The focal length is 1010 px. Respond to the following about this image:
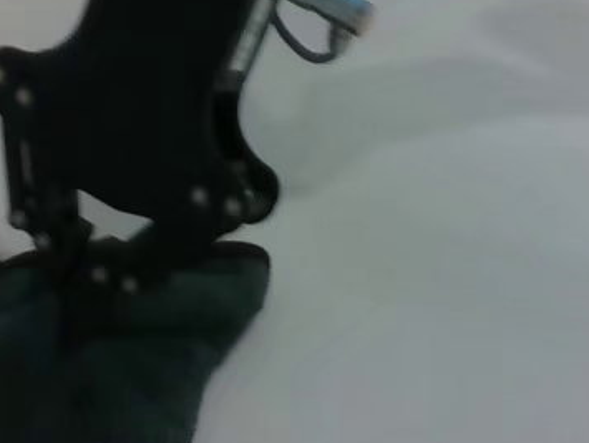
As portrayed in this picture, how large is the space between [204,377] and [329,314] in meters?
0.059

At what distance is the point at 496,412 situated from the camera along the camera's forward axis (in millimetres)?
330

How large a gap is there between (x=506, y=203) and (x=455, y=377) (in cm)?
11.1

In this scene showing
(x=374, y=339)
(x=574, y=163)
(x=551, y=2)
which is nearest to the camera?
(x=374, y=339)

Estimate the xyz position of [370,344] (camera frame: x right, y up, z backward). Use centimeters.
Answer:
(2.7, -4.3, -35.1)

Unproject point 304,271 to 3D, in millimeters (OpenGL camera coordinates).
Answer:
(4, -19, -381)

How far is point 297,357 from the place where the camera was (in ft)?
1.124

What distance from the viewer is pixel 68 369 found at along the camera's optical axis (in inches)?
11.34

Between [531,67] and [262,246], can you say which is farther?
[531,67]

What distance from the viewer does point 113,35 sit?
23.3 centimetres

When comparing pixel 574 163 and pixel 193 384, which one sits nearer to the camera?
pixel 193 384

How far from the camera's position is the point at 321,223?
406 mm

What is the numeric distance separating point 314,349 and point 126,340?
0.237 ft

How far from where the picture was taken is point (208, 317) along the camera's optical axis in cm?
32.6

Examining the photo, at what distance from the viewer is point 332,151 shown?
450 millimetres

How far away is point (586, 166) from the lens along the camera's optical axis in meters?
0.457

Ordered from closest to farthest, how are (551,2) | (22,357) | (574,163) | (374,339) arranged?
(22,357) → (374,339) → (574,163) → (551,2)

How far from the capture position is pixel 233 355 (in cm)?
34.1

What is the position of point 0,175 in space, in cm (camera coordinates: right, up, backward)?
(-12.0, 1.9, -41.5)

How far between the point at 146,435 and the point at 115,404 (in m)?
0.013

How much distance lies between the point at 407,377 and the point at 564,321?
0.070m

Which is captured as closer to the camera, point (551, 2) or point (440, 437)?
point (440, 437)
